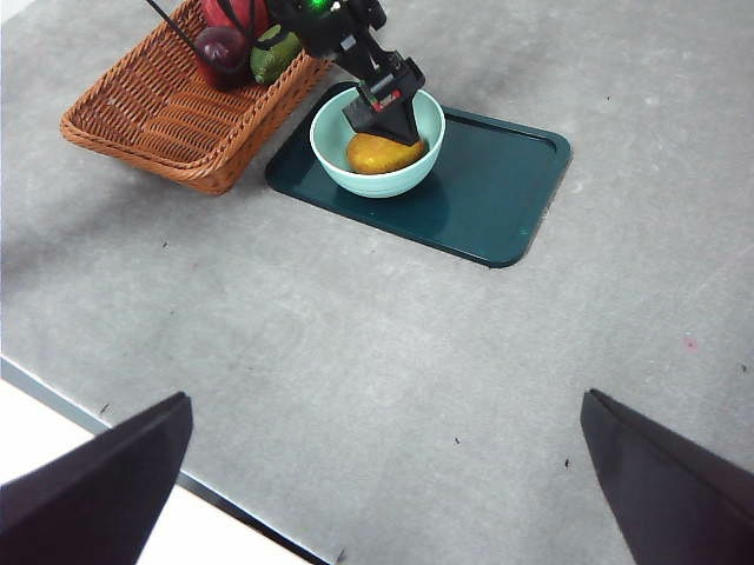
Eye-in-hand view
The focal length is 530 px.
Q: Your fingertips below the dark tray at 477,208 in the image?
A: Yes.
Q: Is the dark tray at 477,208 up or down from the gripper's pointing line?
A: Go down.
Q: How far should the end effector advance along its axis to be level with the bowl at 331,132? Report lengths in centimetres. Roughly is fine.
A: About 40 cm, forward only.
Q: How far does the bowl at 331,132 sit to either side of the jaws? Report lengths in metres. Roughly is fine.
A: 0.05 m to the left.
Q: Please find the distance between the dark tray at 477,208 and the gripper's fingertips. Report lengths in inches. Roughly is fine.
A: I'd put it at 15 in.
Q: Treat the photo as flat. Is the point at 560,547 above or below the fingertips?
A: In the photo, the point at 560,547 is below the fingertips.
